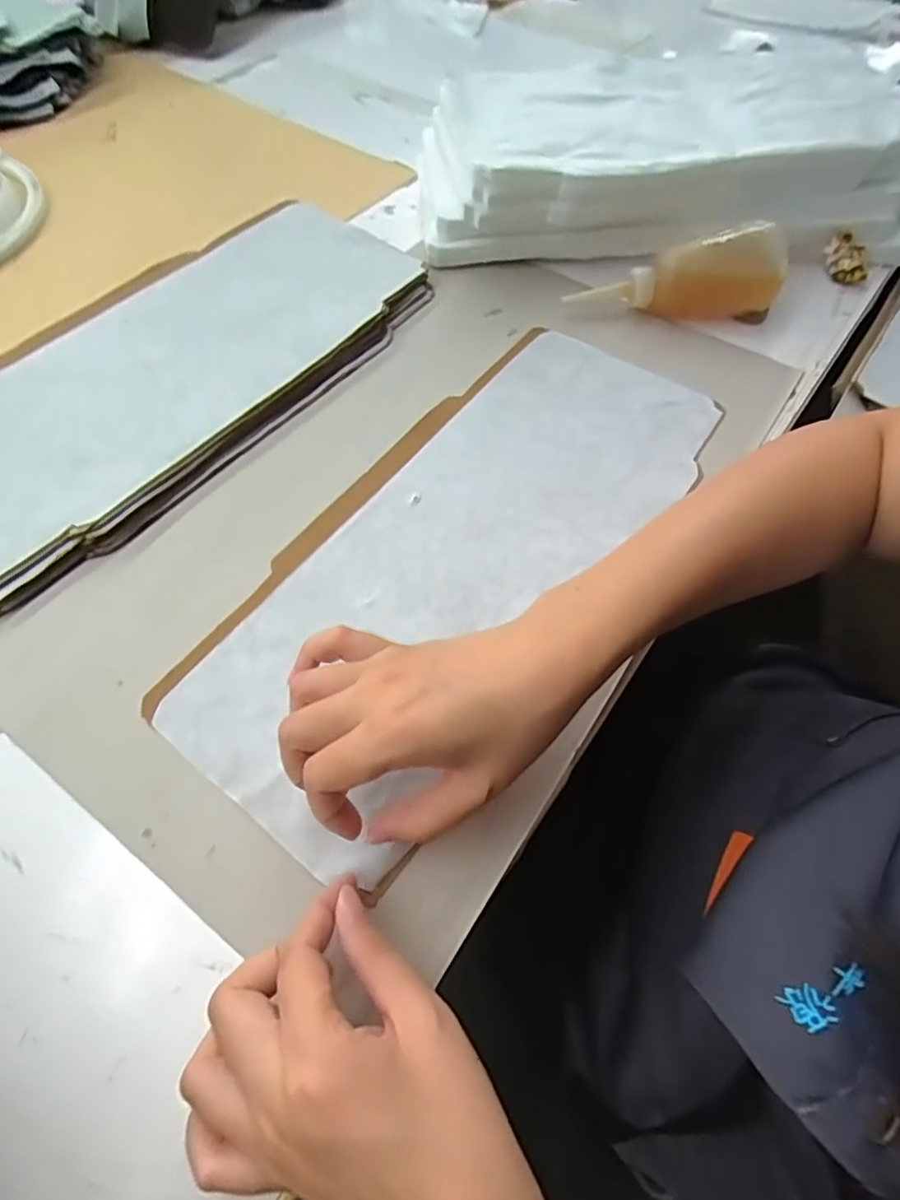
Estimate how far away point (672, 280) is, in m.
0.47
